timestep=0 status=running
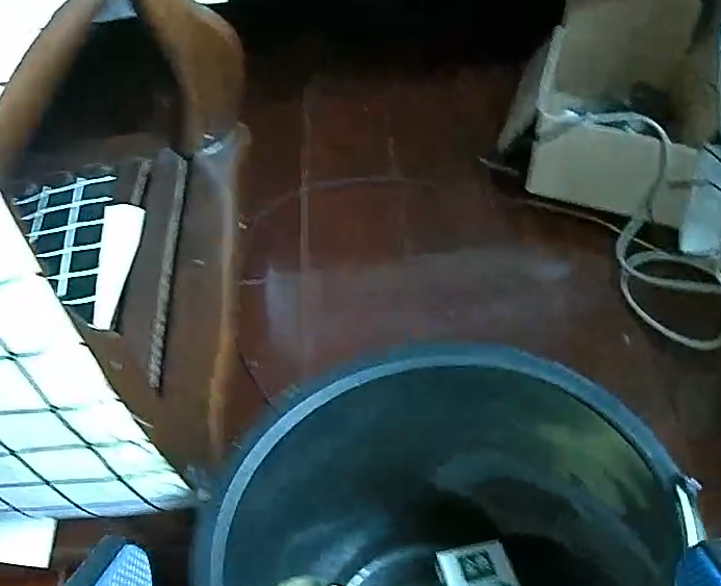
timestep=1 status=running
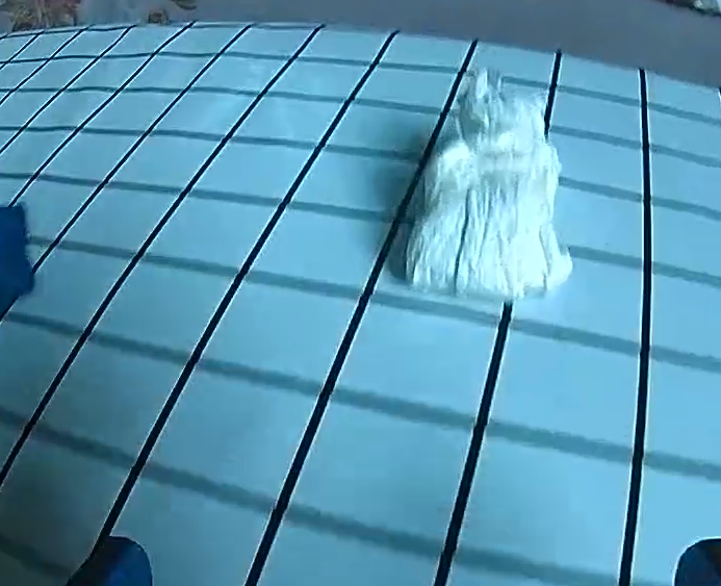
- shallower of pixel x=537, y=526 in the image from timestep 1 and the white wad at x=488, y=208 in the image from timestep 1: Pixel x=537, y=526 in the image from timestep 1.
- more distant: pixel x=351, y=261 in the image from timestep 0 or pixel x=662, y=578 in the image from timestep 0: Pixel x=351, y=261 in the image from timestep 0.
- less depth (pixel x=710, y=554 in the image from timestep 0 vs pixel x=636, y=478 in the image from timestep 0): Pixel x=710, y=554 in the image from timestep 0.
